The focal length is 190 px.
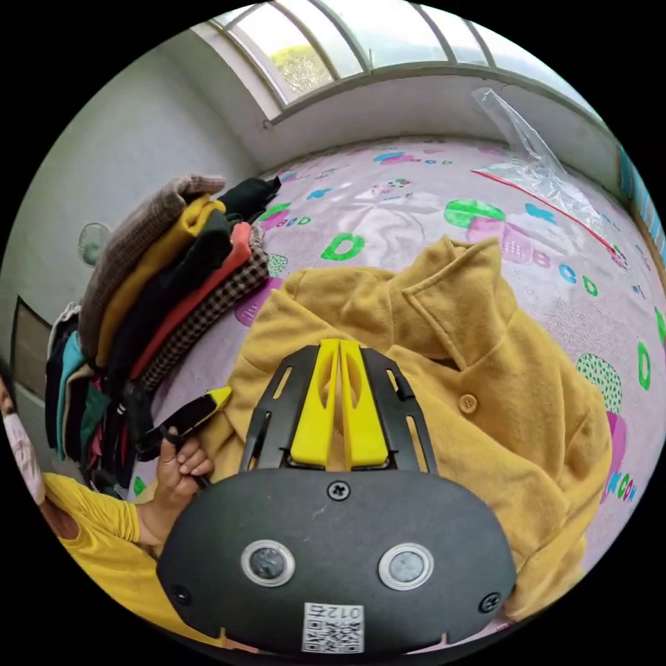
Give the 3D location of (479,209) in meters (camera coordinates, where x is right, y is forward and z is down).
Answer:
(0.327, 0.300, -0.286)

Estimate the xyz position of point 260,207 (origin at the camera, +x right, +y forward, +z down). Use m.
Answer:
(-0.335, 0.741, -0.602)

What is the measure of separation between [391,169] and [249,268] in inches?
24.36

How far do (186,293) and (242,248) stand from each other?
6.08 inches

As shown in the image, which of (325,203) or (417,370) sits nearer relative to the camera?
(417,370)

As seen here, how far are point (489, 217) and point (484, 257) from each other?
0.25m

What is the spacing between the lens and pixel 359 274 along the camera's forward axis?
0.908 feet

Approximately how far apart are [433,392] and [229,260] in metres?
0.43

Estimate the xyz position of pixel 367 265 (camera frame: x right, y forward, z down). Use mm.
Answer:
(63, 340, -135)

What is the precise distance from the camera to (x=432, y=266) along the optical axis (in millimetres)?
223

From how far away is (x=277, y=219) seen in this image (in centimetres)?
61.9

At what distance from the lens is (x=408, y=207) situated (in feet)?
1.25

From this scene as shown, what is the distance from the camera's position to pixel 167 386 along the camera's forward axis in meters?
0.42

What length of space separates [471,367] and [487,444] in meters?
0.08

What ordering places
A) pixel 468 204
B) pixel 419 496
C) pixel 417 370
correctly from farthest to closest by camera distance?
pixel 468 204, pixel 417 370, pixel 419 496

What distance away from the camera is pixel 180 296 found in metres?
0.33

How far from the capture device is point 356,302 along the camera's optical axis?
0.26 m

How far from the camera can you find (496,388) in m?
0.15

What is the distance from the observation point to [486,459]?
0.401 feet

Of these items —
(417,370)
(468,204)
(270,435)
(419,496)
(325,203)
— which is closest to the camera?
(419,496)

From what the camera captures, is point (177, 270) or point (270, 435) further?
point (177, 270)

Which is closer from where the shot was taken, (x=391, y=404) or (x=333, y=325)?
(x=391, y=404)

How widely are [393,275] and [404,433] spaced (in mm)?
246
